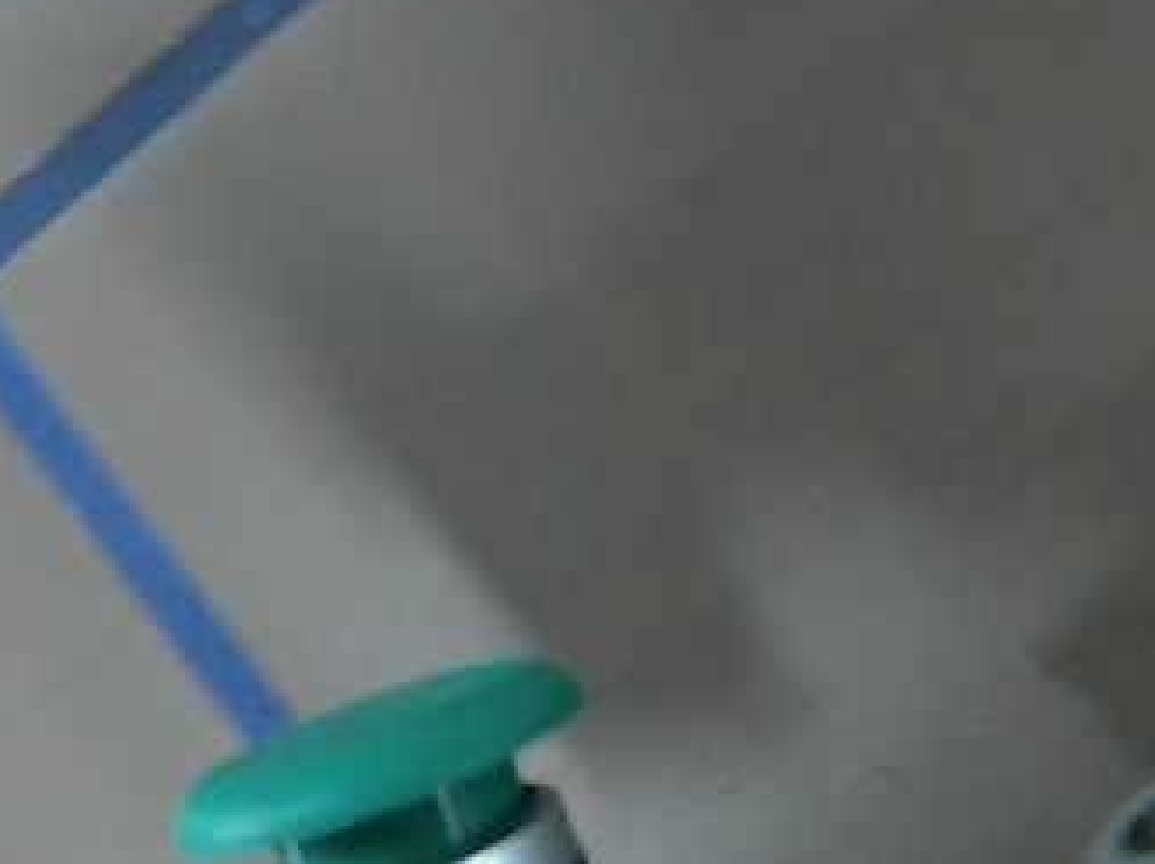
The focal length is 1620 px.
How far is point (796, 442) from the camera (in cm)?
26.3
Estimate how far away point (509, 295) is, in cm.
27.0
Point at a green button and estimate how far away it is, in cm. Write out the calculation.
Pixel: (393, 781)
Edges: (188, 853), (546, 734)
Size in pixels = sqrt((546 - 188)^2 + (853 - 734)^2) = 377 px
Physical size ≈ 3.8 cm
Depth = focal length * physical size / size in pixels = 1620 * 3.8 / 377 = 16.3 cm
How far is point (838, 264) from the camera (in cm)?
25.9
